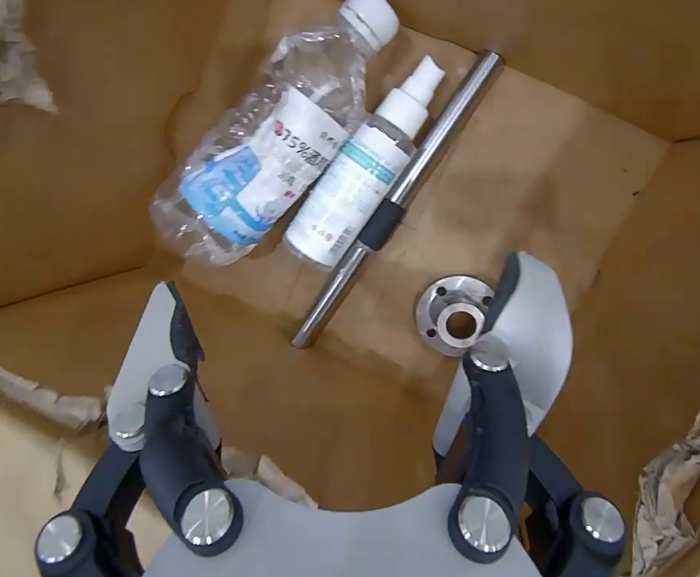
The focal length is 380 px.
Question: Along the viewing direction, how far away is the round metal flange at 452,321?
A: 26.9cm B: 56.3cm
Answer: A

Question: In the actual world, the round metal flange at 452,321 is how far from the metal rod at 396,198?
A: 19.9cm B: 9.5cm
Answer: B

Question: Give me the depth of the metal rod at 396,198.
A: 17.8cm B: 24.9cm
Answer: B

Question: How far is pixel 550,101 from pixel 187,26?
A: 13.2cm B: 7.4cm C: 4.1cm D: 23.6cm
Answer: D

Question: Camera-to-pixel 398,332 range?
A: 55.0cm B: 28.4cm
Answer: B

